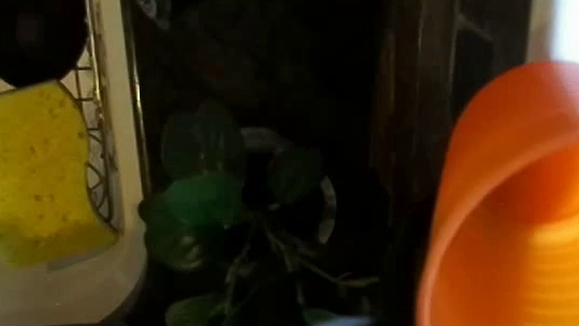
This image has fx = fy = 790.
depth from camera for the spot at pixel column 502, row 29
Options: 28.9 centimeters | 20.2 centimeters
Answer: 28.9 centimeters
Calculate the distance from the spot at pixel column 126, row 320 to the spot at pixel column 502, row 29.
Options: 66.7 centimeters | 32.6 centimeters
Answer: 32.6 centimeters
Report the depth value at the spot at pixel column 203, row 144.
Options: 82.0 centimeters | 339.3 centimeters | 166.8 centimeters | 40.3 centimeters
Answer: 40.3 centimeters
Tell me the distance between the camera and the spot at pixel column 418, row 88.
Options: 79.1 centimeters | 40.1 centimeters
Answer: 40.1 centimeters
What depth does the camera see the spot at pixel column 126, row 320 at?
Options: 107.8 centimeters | 51.6 centimeters | 225.1 centimeters | 470.0 centimeters
Answer: 51.6 centimeters
how far away is the spot at pixel column 260, row 265 from the camera in this shot
Options: 43.7 centimeters | 91.7 centimeters
Answer: 43.7 centimeters
